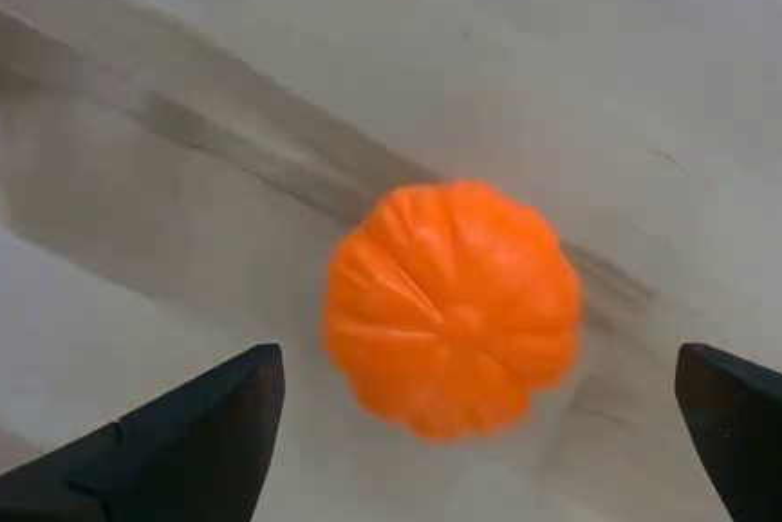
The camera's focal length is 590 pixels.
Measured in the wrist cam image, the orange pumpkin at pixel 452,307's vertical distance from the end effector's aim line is 13 mm up.
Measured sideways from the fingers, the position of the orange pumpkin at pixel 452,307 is 9 mm left.
